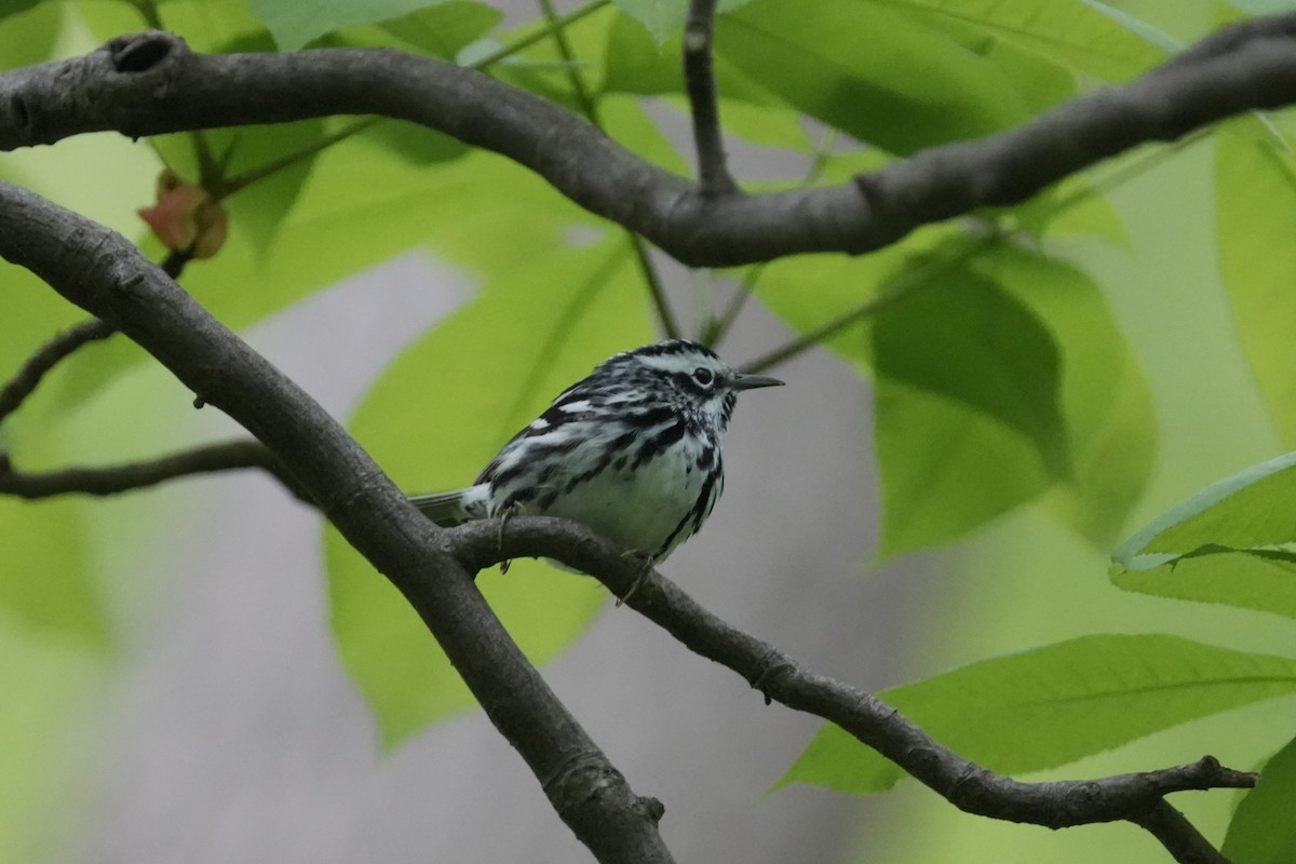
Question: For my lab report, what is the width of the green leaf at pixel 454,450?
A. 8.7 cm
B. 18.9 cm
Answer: A

